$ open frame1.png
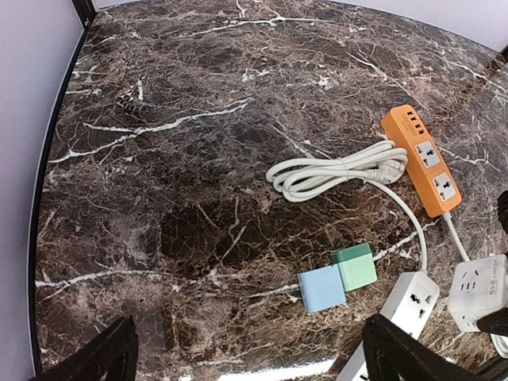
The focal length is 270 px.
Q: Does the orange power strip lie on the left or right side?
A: right
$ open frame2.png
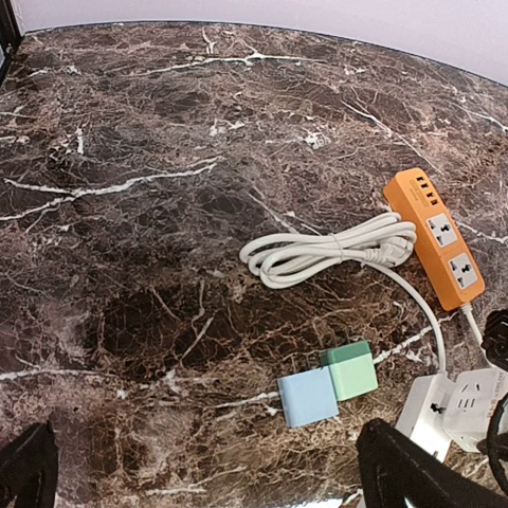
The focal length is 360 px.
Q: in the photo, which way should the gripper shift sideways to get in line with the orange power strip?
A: right
